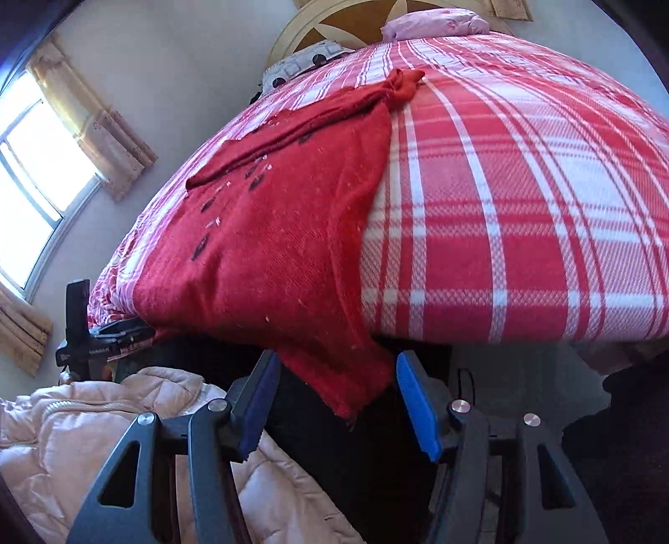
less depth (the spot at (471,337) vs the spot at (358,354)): the spot at (471,337)
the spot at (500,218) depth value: 11.2 centimetres
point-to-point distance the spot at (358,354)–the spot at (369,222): 7.6 centimetres
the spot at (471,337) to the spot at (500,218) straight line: 6.4 centimetres
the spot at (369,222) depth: 14.9 centimetres
